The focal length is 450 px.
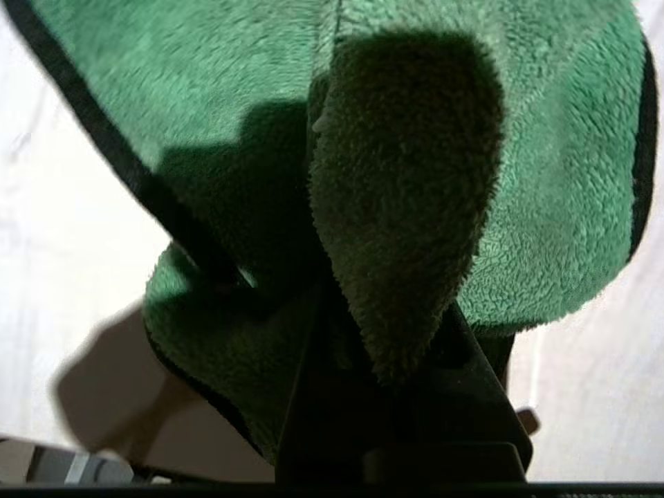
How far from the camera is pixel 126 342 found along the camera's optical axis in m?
0.153

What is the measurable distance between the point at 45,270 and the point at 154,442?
0.236 ft

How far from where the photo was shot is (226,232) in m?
0.123

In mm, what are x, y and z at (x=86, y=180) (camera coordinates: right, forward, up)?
(-76, 140, 21)

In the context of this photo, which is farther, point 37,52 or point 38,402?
point 38,402

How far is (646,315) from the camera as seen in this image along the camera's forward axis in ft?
0.530

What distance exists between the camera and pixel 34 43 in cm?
12.6

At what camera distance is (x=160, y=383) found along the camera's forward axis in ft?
0.517

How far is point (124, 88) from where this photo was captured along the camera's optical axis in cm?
12.0

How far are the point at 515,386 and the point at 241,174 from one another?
125 millimetres

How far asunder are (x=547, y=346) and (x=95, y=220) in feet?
0.531

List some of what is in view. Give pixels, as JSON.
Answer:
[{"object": "fuzzy green cloth", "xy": [382, 172]}]

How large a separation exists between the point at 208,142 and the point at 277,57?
0.094 feet

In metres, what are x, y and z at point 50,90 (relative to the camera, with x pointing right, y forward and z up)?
(-0.084, 0.134, 0.047)

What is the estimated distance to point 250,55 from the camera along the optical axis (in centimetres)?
11.8

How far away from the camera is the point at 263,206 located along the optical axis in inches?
4.80

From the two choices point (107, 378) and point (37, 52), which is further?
point (107, 378)
